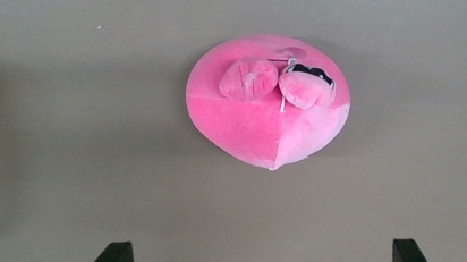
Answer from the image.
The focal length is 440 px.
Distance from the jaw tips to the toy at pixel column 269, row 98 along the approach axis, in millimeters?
263 millimeters forward.

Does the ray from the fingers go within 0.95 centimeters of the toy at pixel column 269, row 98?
No

